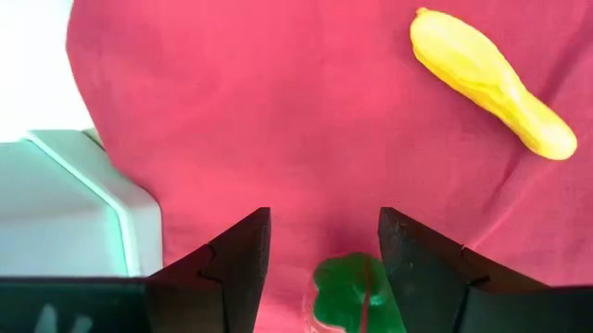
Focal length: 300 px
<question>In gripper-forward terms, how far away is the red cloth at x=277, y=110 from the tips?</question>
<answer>0.024 m</answer>
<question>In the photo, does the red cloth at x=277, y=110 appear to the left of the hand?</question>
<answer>yes</answer>
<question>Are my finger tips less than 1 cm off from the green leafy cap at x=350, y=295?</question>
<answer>no</answer>
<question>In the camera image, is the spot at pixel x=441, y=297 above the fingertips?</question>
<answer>no</answer>
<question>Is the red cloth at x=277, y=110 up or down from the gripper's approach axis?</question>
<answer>up</answer>
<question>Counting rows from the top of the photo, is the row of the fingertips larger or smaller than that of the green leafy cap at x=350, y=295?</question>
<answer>smaller</answer>
